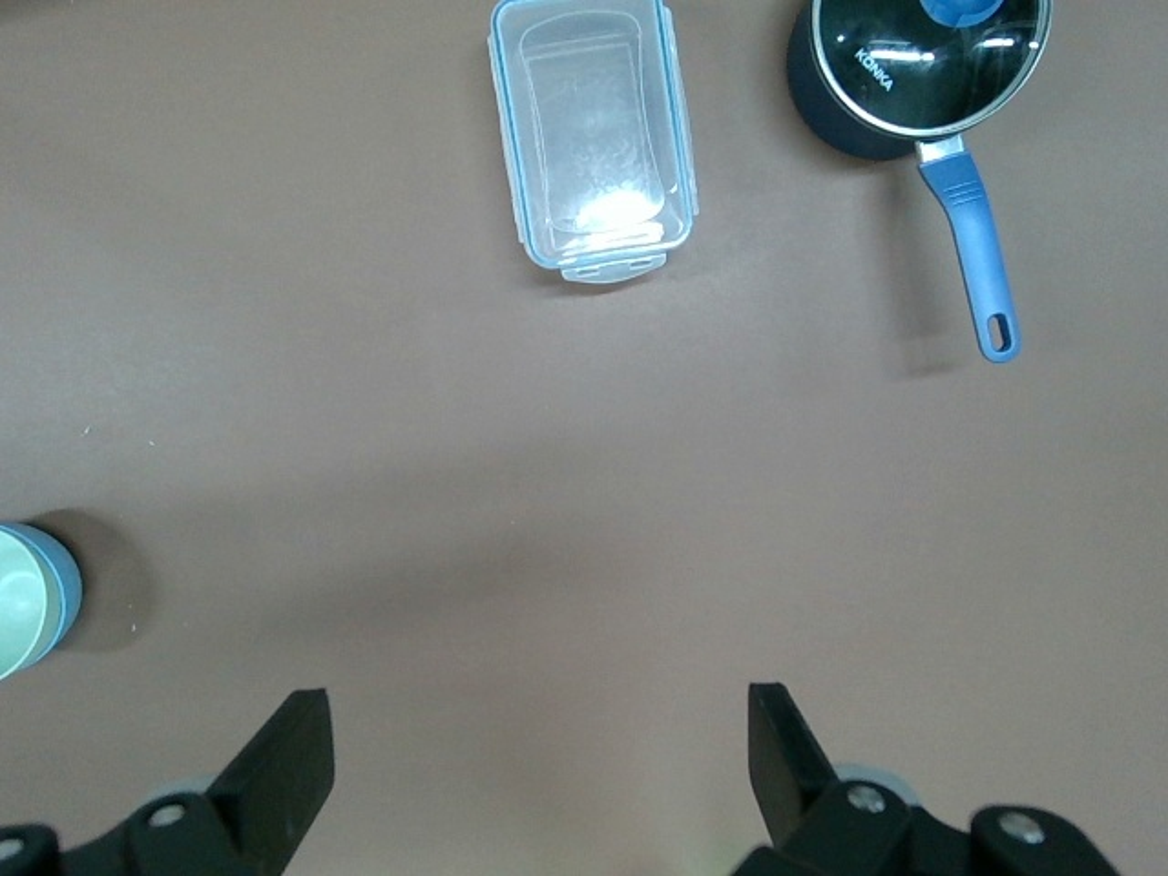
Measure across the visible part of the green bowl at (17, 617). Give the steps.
True span ≈ 11.1 cm
Edge pixels: (41, 531), (41, 659)
Span in the image = 659 - 531 = 128 px
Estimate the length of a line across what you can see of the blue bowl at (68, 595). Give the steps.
True span ≈ 11.3 cm
Edge pixels: (41, 530), (41, 659)
Span in the image = 659 - 530 = 129 px
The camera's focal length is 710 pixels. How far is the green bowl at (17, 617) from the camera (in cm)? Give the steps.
Depth = focal length · true span / span in the image = 710 · 11.1 / 128 = 61.6 cm
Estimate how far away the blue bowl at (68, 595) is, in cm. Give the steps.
Depth = focal length · true span / span in the image = 710 · 11.3 / 129 = 62.2 cm
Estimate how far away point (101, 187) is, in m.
0.605
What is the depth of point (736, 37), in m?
0.586
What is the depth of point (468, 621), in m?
0.650
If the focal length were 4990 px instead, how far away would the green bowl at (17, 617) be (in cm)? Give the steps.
Depth = focal length · true span / span in the image = 4990 · 11.1 / 128 = 432.7 cm
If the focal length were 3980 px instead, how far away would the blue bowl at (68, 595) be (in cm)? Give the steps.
Depth = focal length · true span / span in the image = 3980 · 11.3 / 129 = 348.6 cm
